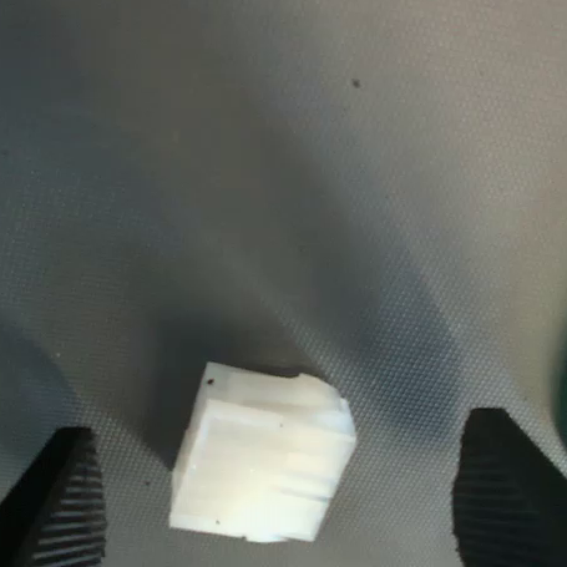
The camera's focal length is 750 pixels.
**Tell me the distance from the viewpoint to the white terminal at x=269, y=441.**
roughly 5 in

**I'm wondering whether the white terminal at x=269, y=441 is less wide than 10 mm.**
nope

